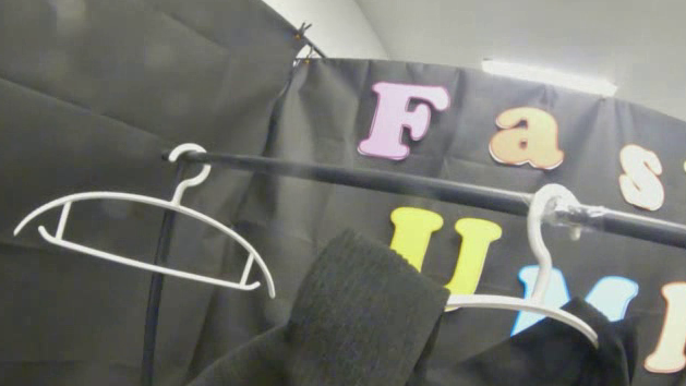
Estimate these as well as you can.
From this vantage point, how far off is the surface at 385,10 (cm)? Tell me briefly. The depth is 256.0 cm.
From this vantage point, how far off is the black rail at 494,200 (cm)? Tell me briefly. The depth is 24.3 cm.
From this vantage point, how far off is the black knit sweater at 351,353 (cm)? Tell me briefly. The depth is 10.9 cm.
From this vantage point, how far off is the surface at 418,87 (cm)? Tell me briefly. The depth is 119.7 cm.
